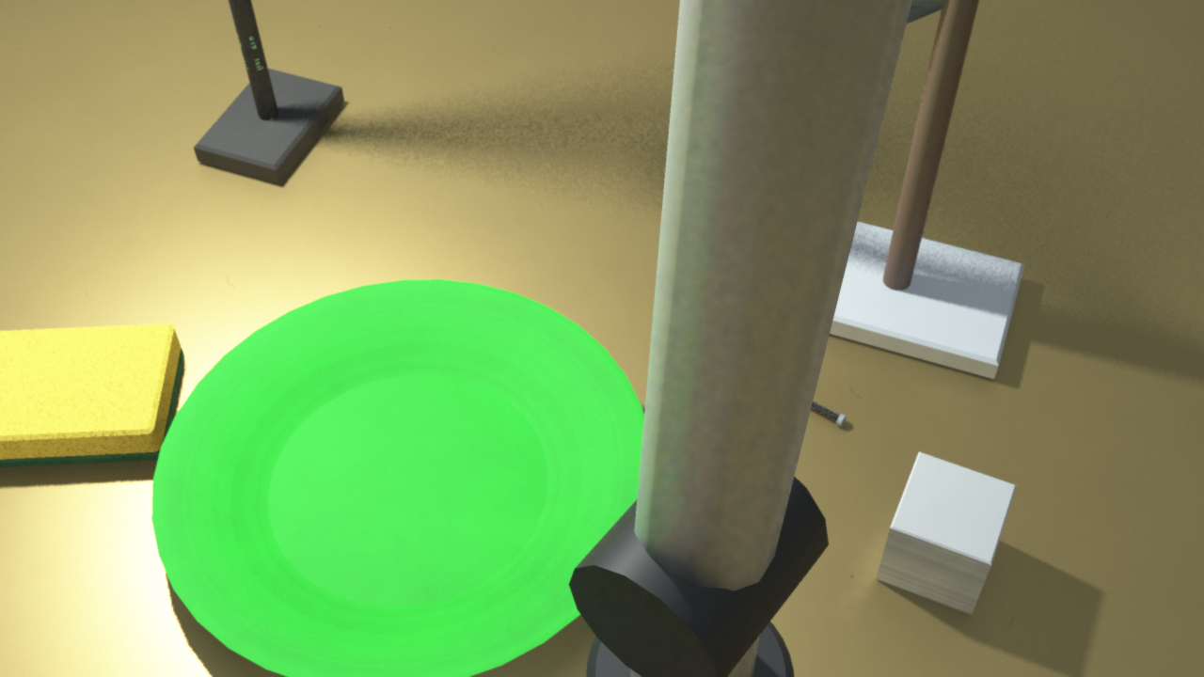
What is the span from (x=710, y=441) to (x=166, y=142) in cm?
55.9

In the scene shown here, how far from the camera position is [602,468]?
2.192ft

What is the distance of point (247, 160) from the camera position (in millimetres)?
815

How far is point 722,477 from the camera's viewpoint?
0.416 meters

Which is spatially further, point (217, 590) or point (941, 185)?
point (941, 185)

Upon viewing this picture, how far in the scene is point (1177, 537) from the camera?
65.6 cm

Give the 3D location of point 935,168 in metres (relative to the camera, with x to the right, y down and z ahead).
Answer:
(0.165, -0.084, 0.675)

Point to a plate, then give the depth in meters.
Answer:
[396,481], 0.676 meters

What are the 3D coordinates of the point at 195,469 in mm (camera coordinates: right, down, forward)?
(-199, 64, 666)

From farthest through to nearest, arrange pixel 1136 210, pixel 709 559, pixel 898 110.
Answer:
pixel 898 110, pixel 1136 210, pixel 709 559

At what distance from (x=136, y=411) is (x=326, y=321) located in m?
0.107

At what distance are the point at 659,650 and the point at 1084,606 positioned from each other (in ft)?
0.814

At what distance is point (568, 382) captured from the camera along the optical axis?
27.69 inches

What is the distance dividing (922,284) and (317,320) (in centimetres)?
32.7

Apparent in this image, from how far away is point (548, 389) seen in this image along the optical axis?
70.5 cm

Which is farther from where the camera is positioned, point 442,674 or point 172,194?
point 172,194

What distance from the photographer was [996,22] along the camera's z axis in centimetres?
91.9

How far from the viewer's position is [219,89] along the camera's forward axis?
2.887ft
